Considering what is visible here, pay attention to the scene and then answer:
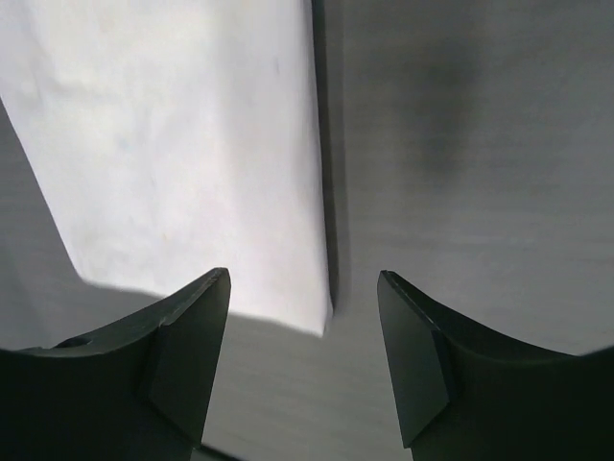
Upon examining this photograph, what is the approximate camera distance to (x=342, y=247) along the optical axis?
0.764 feet

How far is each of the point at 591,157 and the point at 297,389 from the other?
25.6 cm

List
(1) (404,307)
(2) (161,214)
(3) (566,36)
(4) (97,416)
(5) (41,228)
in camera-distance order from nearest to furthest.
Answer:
(4) (97,416)
(1) (404,307)
(3) (566,36)
(2) (161,214)
(5) (41,228)

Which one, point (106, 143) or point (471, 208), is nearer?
point (471, 208)

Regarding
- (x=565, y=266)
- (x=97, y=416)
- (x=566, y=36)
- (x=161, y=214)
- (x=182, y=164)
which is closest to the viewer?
(x=97, y=416)

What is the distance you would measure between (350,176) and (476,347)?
0.488 ft

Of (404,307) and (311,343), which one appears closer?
(404,307)

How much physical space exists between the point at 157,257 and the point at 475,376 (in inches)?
11.57

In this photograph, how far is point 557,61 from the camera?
0.497 feet

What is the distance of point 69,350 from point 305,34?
17.5 cm

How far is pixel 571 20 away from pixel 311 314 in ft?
0.679

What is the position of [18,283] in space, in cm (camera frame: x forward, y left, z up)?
(44.9, 35.0, -6.5)

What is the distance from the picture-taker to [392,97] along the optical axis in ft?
0.604

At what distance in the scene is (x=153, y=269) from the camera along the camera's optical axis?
0.322 meters

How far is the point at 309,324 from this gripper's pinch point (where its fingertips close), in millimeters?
124

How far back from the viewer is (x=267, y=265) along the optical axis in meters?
0.263

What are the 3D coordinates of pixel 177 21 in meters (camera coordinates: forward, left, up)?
(0.213, 0.075, 0.119)

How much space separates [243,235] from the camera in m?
0.262

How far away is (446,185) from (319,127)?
2.92 inches

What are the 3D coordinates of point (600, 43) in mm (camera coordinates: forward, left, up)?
(144, -113, 72)

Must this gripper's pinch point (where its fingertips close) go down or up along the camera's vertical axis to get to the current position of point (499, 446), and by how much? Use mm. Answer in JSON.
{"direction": "down", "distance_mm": 18}

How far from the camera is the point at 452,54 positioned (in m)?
0.166

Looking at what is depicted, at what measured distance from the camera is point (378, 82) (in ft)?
0.603

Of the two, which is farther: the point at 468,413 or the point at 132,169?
the point at 132,169

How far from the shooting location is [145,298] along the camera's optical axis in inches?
13.66

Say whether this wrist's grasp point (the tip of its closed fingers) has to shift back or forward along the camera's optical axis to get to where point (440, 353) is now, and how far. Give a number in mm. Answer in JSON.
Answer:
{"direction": "back", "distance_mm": 70}

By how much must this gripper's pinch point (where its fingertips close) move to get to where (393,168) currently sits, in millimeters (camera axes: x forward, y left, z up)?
(49, -48, 50)
